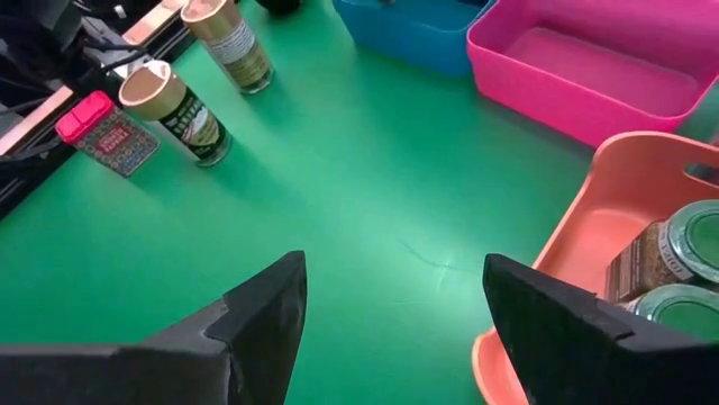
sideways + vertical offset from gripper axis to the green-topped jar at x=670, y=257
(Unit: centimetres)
14.1 to the right / 3.2 down
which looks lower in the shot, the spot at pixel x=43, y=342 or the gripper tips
the spot at pixel x=43, y=342
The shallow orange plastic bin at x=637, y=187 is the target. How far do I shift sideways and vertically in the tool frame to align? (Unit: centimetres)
19.3 to the right / 2.7 down
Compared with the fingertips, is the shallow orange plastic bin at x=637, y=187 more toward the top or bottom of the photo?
top
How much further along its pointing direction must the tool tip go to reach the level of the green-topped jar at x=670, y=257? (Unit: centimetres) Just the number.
6.4
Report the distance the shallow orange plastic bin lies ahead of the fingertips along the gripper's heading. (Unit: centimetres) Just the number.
16.2
